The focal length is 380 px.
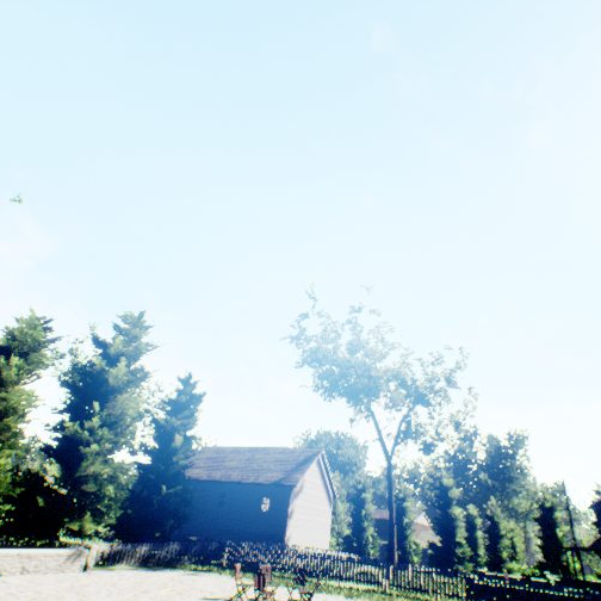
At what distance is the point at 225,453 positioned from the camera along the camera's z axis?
44283 millimetres

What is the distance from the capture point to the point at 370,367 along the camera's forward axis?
33.5 metres

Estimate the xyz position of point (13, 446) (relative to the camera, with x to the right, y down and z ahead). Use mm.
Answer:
(-13028, 6836, 18036)

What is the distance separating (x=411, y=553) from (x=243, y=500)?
22.5 metres

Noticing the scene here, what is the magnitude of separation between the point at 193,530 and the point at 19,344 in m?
27.9

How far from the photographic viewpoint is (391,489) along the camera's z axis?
101 ft

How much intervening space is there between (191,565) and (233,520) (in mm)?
14565

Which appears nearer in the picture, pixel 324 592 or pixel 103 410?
pixel 324 592

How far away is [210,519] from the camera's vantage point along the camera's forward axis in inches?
1451

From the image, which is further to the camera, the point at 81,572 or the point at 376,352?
the point at 376,352

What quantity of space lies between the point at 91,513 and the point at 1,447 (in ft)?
19.8

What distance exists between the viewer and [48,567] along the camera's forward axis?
15.6 meters

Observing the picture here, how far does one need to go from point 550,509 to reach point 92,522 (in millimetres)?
45038

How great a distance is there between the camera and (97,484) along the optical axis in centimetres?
1985

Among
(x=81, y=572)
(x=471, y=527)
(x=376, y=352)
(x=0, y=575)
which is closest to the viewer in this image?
(x=0, y=575)

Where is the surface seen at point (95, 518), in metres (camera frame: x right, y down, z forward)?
(-9.87, 10.74, 18.70)

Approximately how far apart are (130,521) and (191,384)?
9.66 metres

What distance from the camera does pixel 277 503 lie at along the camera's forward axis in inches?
1364

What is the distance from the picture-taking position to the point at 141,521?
23878mm

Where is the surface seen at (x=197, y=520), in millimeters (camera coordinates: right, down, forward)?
(-10095, 22105, 37421)

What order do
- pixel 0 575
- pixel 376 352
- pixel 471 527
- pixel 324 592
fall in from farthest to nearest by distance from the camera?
pixel 471 527, pixel 376 352, pixel 324 592, pixel 0 575

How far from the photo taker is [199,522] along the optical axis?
37174mm

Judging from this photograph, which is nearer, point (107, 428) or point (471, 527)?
point (107, 428)
